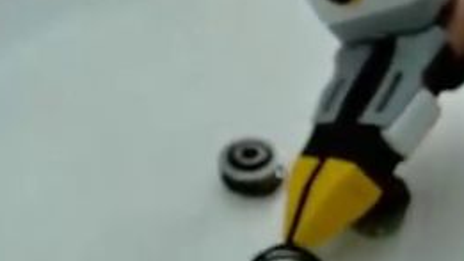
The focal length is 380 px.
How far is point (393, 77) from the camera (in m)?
0.182
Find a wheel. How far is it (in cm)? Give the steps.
Location: (251, 166)
Edge pixels: (251, 137), (251, 196)
Size in the image = 196 - 137 = 59 px
True size ≈ 4.1 cm
Depth = focal length · true size / size in the image = 380 · 4.1 / 59 = 26.4 cm
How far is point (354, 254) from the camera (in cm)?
20.8
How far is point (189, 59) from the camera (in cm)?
41.1
